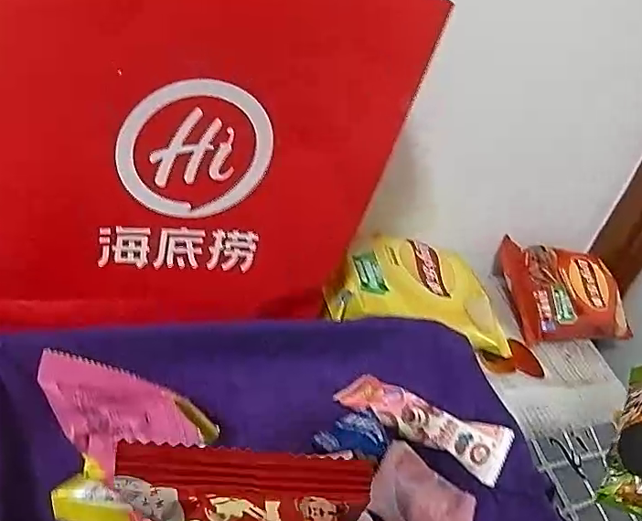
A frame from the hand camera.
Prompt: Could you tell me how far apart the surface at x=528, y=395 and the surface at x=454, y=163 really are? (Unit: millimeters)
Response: The segment joining the surface at x=528, y=395 and the surface at x=454, y=163 has a length of 225mm.

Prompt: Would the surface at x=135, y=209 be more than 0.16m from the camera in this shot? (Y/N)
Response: Y

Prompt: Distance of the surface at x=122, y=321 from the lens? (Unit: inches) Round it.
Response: The distance from the camera to the surface at x=122, y=321 is 13in.

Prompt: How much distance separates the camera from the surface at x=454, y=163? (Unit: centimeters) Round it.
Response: The range from the camera to the surface at x=454, y=163 is 53cm.

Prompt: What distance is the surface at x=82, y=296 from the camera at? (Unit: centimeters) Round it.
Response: Along the camera's viewing axis, the surface at x=82, y=296 is 32cm out.

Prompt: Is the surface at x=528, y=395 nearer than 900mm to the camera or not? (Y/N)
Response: Y

